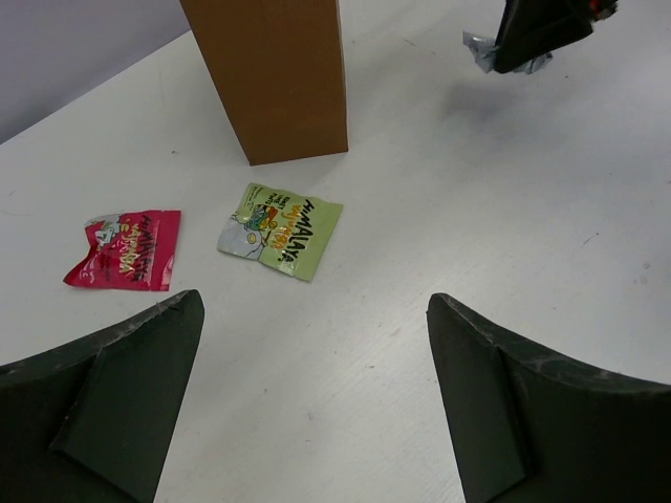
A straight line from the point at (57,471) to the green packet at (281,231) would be 0.342 m long.
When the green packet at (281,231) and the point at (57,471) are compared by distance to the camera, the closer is the point at (57,471).
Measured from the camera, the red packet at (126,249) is 0.418 m away.
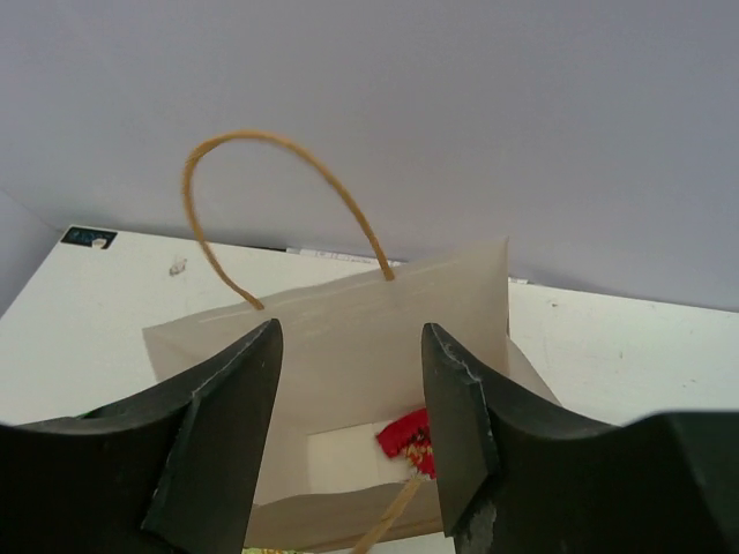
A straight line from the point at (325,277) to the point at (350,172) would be 0.165 m long.
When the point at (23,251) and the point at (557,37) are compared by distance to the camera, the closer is the point at (557,37).
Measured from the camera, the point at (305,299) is 0.277 m away.
